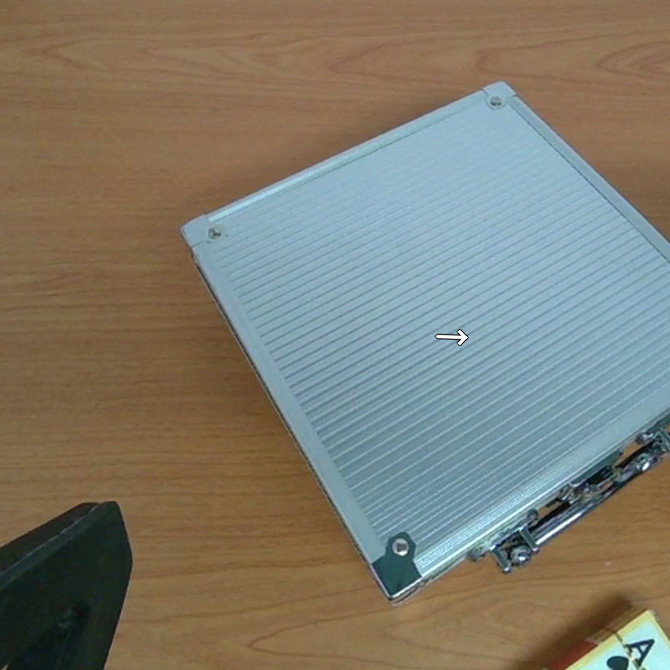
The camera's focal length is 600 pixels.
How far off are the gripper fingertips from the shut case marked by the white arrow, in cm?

~18.4 centimetres

